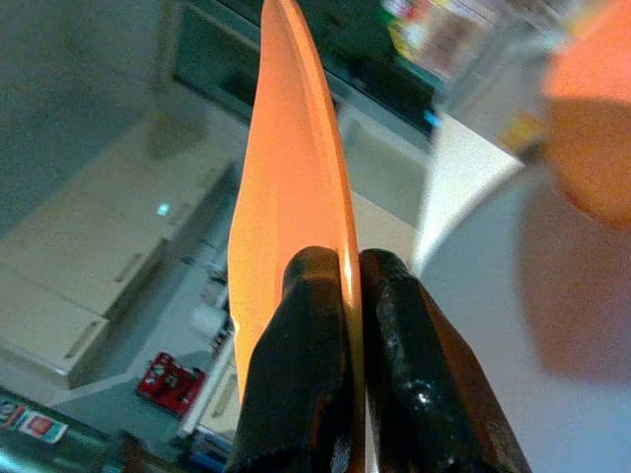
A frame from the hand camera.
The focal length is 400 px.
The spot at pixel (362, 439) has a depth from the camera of 68 millimetres.
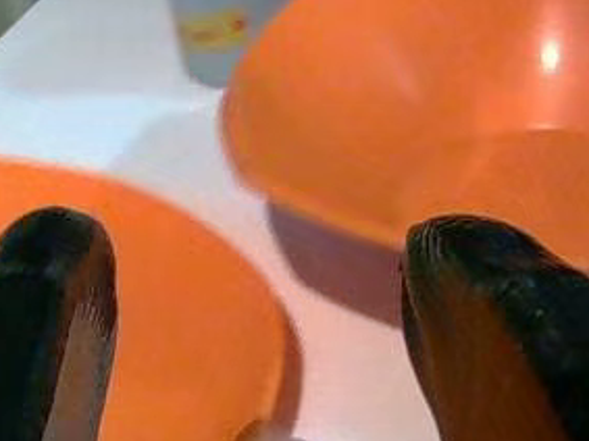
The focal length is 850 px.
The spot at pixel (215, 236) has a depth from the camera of 260 millimetres.
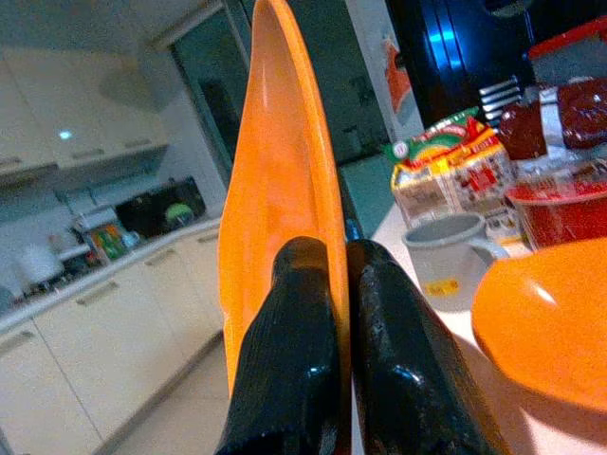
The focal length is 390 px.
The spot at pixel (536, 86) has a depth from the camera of 490 millimetres.
